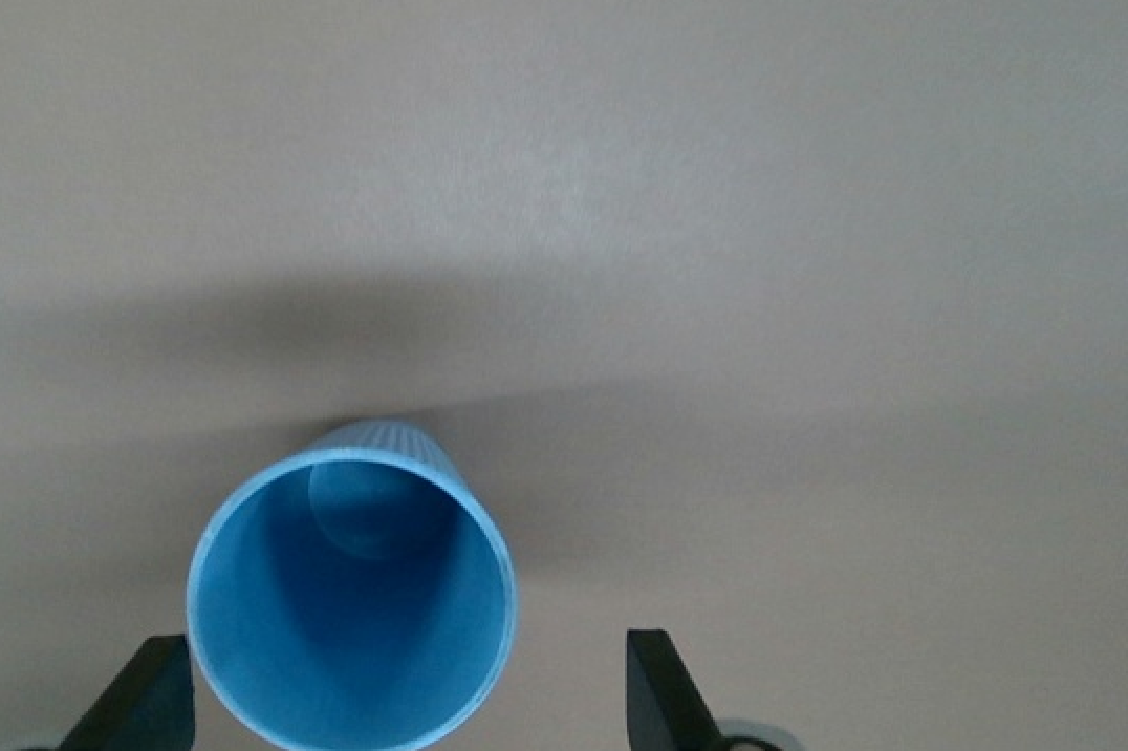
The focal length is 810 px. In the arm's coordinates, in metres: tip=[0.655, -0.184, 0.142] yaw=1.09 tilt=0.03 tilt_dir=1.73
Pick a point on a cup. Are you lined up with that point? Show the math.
Cup: pixel (353, 594)
Going straight down, the gripper lands at: (422, 473)
Error right in the picture ≈ -0.025 m
Error up in the picture ≈ -0.036 m
Picture right, in the arm's axes = (cos(yaw), sin(yaw)) = (cos(1.09), sin(1.09)) = (0.462, 0.887)
Picture up, in the arm's axes = (-sin(yaw), cos(yaw)) = (-0.887, 0.462)
Move = error right × picture right + error up × picture up = -0.025 × (0.462, 0.887) + (-0.036) × (-0.887, 0.462) = (0.020, -0.039) m
New position = tip + move = (0.655, -0.184) + (0.020, -0.039) = (0.675, -0.223) m
Length of the move = √(0.020² + (-0.039)²) = 0.044 m
Lined up (within 0.02 m)? 0.044 ≥ 0.02, so no
